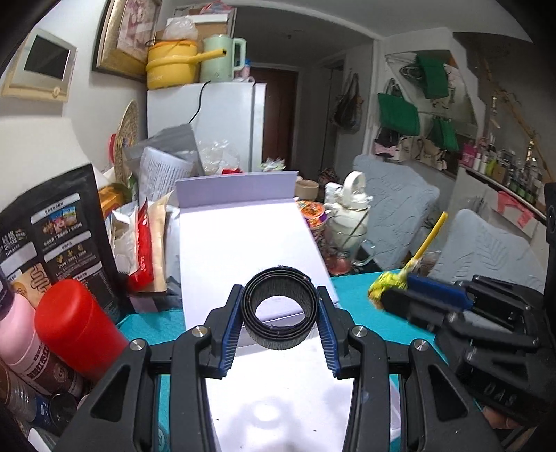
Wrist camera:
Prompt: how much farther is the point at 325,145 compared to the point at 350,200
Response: Around 2.298 metres deeper.

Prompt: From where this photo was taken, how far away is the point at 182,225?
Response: The point at 182,225 sits about 0.335 metres away.

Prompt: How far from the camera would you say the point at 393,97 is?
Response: Maybe 1.312 metres.

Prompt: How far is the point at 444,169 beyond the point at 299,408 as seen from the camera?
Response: 1.579 metres.

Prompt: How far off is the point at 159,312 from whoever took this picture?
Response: Its depth is about 0.306 metres.

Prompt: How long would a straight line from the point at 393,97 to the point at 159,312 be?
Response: Around 2.016 metres.

